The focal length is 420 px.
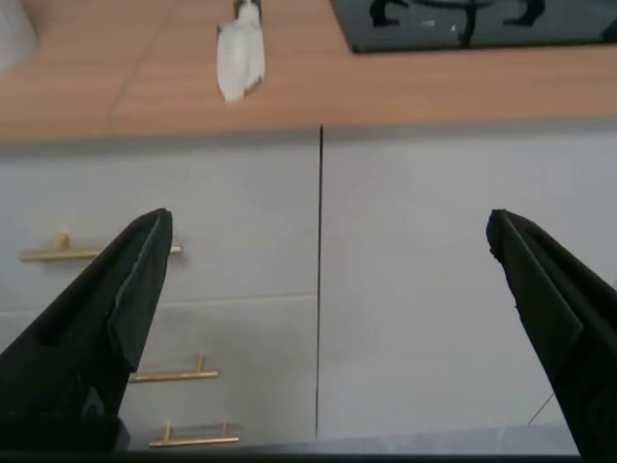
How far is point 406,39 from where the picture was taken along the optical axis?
14.85 inches

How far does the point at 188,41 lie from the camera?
36.7 cm

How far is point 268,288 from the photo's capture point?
52.4cm

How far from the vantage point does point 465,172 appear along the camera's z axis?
402mm

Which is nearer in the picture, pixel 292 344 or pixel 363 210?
pixel 363 210

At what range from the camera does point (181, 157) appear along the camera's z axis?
0.366m

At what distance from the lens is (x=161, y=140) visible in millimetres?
350

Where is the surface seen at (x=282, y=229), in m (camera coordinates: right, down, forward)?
(-0.028, -0.002, 0.447)

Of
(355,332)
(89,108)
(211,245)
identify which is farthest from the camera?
(355,332)

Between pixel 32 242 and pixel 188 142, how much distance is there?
0.214m

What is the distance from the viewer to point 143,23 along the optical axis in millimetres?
397

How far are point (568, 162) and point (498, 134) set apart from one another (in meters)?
0.089

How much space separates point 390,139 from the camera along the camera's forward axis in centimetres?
36.8

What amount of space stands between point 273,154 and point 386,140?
0.326ft

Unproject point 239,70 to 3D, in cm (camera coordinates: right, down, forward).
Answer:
(-5.2, -12.1, 31.5)

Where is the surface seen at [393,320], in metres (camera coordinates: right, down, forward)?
(0.122, 0.129, 0.609)

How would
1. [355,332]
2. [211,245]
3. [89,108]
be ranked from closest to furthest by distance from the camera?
[89,108] → [211,245] → [355,332]

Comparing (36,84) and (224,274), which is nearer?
(36,84)

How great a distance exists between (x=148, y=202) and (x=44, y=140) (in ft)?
0.331

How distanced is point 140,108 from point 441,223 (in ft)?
1.032

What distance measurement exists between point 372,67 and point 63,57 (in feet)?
0.877

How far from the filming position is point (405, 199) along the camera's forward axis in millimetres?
425
